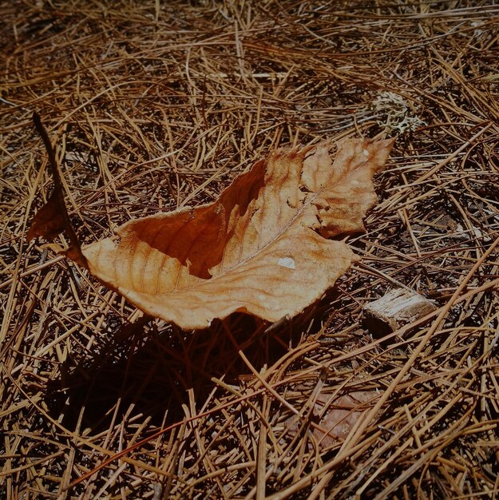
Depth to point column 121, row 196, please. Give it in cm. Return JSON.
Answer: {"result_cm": 30.2}
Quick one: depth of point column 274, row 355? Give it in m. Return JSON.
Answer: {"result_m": 0.242}
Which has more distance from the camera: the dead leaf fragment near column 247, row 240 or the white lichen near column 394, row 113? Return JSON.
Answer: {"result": "white lichen"}
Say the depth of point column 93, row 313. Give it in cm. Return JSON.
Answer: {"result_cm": 25.9}
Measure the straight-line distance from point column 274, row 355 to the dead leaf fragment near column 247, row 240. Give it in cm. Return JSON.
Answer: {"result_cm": 4.7}
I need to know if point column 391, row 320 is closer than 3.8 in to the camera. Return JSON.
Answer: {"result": false}
